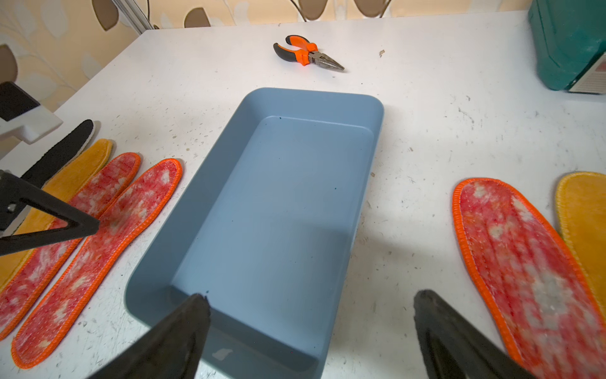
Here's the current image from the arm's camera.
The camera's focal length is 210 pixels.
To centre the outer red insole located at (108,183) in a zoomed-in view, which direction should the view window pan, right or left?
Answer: left
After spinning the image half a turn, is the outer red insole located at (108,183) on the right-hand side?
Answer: yes
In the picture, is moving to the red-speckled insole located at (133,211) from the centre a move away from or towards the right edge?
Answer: away from
